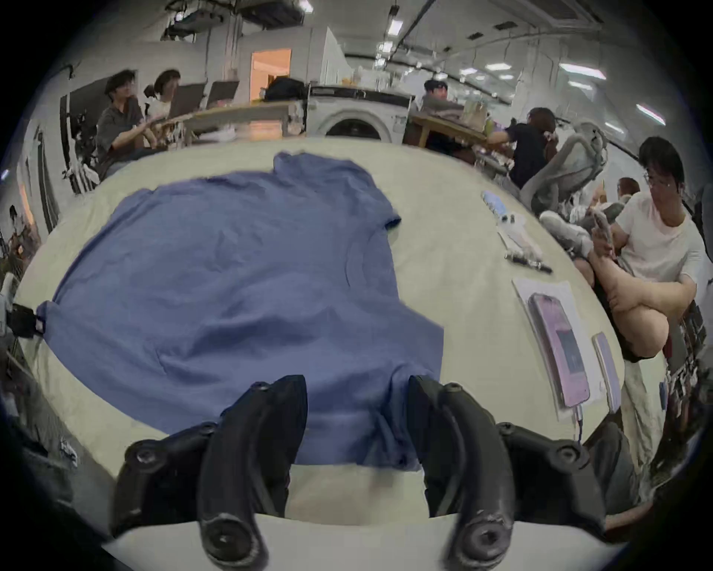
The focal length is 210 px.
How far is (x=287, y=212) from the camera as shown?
22.8cm

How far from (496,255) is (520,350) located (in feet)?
0.480

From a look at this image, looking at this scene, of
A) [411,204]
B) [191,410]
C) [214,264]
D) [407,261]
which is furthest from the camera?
[411,204]

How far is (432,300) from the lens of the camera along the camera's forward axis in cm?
19.1

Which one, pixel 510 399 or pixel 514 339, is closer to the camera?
pixel 510 399

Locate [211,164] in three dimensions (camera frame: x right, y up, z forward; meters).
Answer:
(-0.275, 0.230, 0.295)

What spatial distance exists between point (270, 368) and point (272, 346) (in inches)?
0.65

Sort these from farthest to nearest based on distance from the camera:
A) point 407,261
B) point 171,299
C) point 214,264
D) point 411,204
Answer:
point 411,204 > point 407,261 > point 214,264 > point 171,299

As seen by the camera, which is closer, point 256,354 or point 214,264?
point 256,354

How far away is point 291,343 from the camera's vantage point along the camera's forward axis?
13.9cm

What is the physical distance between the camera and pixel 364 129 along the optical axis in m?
1.058

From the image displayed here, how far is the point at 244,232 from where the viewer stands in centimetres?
20.0

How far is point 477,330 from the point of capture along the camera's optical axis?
0.180 m

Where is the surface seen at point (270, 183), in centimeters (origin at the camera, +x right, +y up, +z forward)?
(-12.0, 14.3, 25.7)

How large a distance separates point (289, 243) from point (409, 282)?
0.123 meters

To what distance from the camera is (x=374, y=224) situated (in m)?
0.226

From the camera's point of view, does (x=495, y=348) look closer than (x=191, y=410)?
No

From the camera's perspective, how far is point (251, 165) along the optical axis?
0.298m

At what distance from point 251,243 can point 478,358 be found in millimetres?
241

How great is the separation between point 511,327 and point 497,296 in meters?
0.040

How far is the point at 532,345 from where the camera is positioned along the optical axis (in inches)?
7.00

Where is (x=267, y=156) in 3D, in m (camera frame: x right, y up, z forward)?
(-0.167, 0.245, 0.329)

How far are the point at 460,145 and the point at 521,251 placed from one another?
4.952 feet
